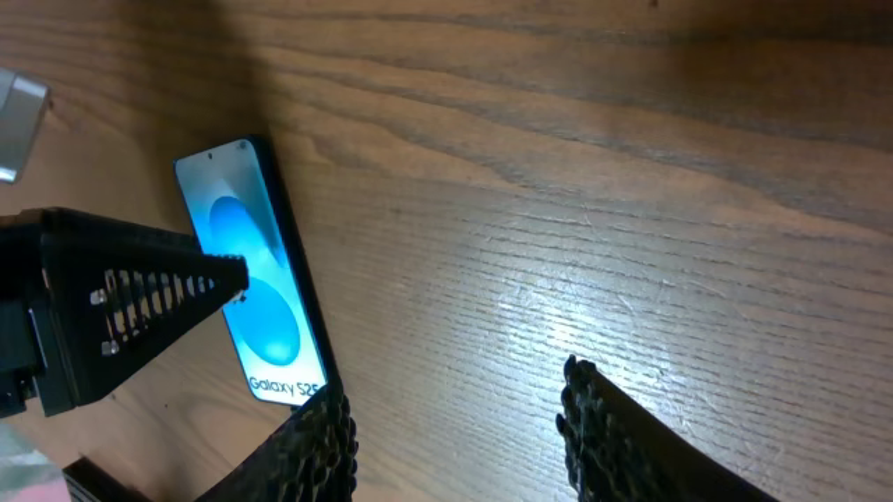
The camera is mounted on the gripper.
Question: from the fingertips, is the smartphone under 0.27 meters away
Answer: Yep

